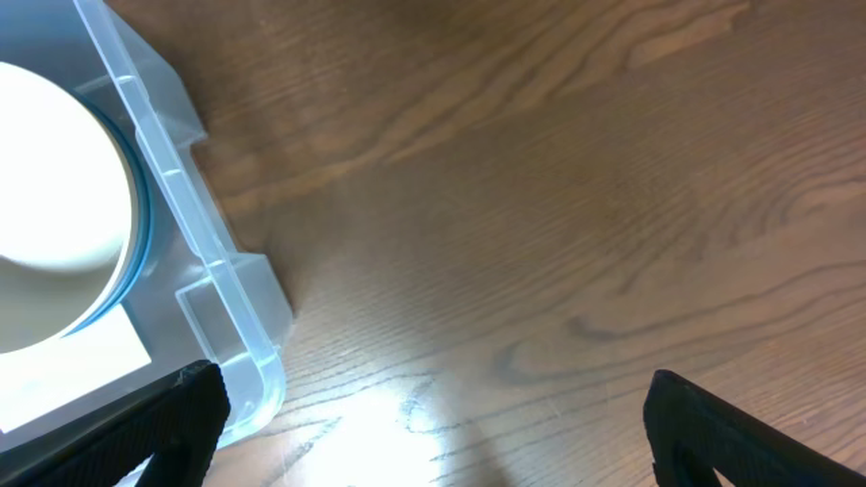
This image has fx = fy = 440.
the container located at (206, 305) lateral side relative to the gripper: left
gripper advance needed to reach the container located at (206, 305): 8.6 inches
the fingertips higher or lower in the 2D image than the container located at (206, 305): lower
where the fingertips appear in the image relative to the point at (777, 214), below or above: below
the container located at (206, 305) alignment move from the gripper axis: left by 7.0 inches, down by 4.6 inches
